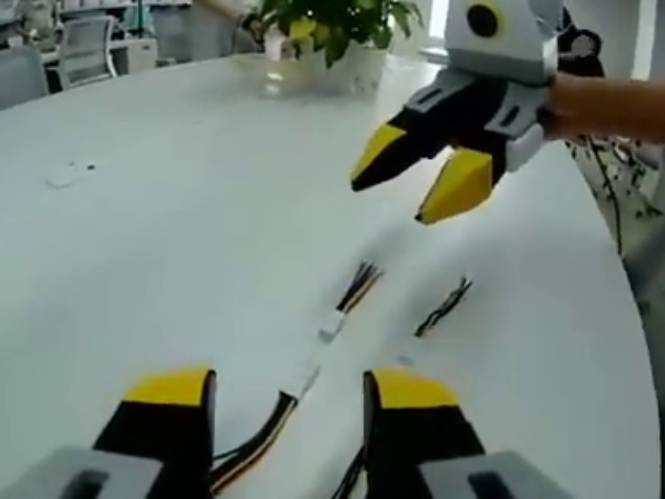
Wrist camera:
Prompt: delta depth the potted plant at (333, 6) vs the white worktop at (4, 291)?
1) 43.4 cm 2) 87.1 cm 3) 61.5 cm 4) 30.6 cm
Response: 1)

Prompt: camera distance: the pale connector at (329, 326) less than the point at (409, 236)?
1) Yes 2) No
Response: 1)

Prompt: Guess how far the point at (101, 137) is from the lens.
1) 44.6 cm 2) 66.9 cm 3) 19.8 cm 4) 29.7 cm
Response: 1)

